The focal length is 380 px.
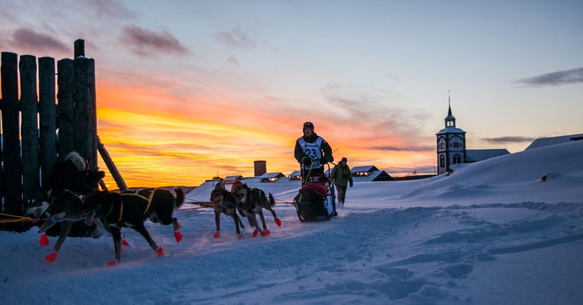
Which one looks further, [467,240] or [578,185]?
[578,185]

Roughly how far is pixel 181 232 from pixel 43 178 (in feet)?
8.57

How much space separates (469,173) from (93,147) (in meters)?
24.9

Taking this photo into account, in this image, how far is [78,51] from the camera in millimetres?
7051

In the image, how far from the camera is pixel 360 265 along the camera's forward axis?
4621 millimetres

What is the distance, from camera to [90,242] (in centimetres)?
615

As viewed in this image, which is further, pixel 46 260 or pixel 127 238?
pixel 127 238

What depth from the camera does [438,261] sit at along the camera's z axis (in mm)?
4602

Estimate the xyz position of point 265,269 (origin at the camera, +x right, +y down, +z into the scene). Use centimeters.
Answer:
(-32, 146, 474)

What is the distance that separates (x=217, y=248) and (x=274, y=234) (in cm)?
177

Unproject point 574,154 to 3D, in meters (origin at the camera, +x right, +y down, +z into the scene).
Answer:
(16.05, 0.12, 21.50)

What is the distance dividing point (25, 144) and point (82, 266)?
271 cm

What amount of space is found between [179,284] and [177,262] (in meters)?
0.87

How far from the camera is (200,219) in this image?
898cm

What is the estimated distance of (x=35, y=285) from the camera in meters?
4.17

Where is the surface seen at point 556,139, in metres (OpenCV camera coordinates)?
(37.01, -1.77, 52.84)

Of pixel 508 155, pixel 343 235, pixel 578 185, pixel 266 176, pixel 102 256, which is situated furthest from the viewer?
pixel 266 176

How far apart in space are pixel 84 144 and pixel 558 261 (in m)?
7.44

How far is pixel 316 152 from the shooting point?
971 cm

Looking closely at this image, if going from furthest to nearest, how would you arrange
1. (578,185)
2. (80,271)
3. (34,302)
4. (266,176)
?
(266,176) > (578,185) > (80,271) > (34,302)

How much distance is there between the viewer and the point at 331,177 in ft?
43.9

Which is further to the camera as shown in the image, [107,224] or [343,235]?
[343,235]

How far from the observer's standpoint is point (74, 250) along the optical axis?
566cm
